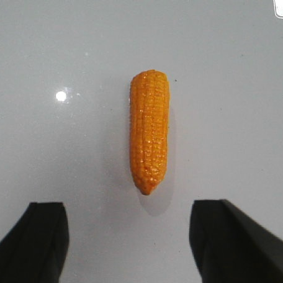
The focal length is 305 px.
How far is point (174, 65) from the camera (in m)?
0.382
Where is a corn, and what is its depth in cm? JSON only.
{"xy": [149, 140], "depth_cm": 30.1}
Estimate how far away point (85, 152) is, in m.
0.338
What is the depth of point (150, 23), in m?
0.408
